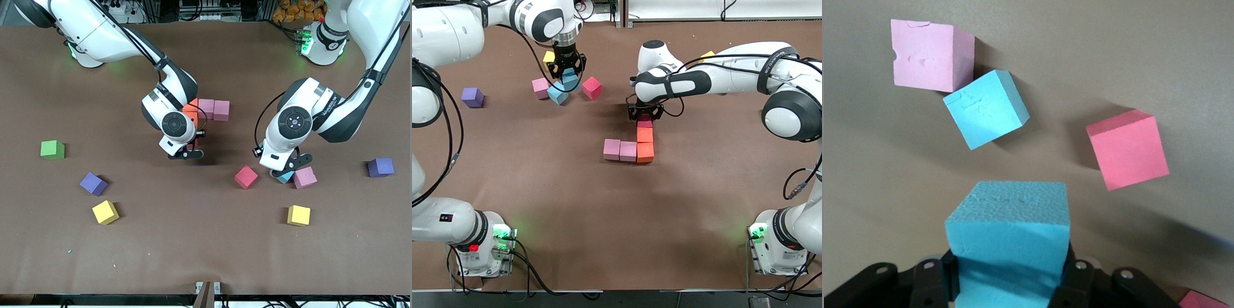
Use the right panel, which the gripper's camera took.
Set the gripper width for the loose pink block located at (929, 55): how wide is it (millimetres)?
Just about 79 mm.
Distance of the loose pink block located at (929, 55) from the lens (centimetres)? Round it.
Around 23 cm.
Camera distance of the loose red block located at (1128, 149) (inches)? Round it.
Roughly 9 in.
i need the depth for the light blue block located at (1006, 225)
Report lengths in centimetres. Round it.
It's 11 cm away.
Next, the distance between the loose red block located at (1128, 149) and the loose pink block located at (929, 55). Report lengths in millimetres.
About 208 mm, straight-line.
